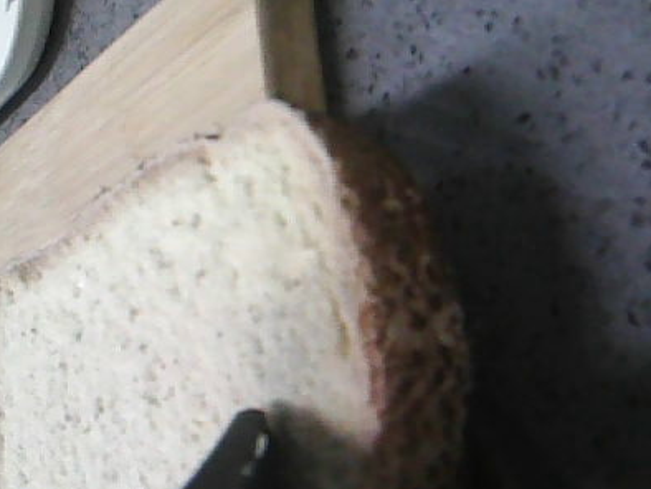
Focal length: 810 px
1. Which one is more in the foreground, point (42, 263) or point (28, 147)?
point (42, 263)
2. For this image, determine the depth of point (33, 139). Measure in inches. Roughly is fine. Number only.
10
3. What is the depth value of point (215, 438) in inches? Roughly is fine. Number only.
5
4. Please report the distance between the lens and point (111, 37). Measure in inches. Roughly is fine. Number only.
10
